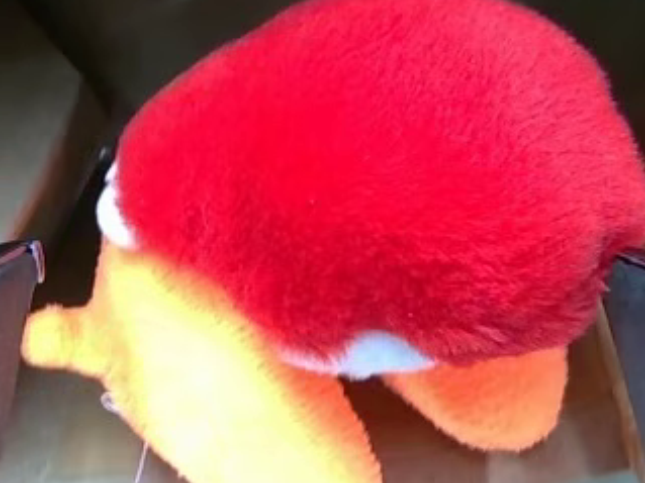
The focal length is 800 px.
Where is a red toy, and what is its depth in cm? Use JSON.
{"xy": [385, 160], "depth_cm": 9.9}
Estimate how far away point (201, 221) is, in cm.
11.9
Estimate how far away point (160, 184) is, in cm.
12.4
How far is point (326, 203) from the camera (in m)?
0.102
